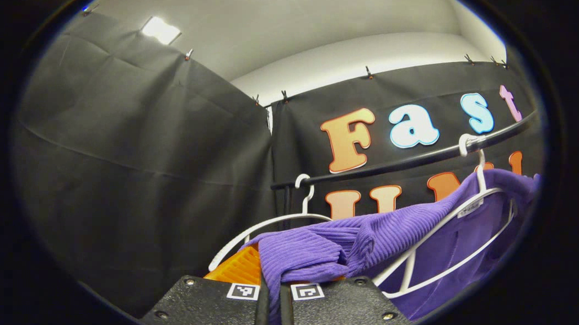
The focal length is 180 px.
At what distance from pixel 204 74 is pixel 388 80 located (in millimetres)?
928

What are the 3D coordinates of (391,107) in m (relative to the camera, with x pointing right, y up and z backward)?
(0.483, 0.281, -0.687)

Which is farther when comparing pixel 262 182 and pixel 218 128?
pixel 262 182

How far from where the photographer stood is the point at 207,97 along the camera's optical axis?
2.189 feet

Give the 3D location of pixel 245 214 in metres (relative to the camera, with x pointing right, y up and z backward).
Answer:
(-0.183, -0.249, -0.697)

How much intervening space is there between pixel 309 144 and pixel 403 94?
1.861 feet

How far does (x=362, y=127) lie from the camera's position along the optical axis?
2.433 feet

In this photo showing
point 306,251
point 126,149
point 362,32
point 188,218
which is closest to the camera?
point 306,251

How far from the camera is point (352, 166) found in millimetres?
723

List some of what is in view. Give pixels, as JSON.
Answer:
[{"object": "hanger", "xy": [457, 212]}]

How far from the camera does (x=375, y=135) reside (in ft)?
2.304

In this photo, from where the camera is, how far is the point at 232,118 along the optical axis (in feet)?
2.584

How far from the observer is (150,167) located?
0.404 metres

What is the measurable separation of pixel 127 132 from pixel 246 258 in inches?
20.58

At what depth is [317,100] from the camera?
3.031 feet

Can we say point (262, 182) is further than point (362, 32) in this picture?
No

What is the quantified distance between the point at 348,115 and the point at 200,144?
2.222 ft

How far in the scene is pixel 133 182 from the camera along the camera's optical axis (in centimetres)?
34.2
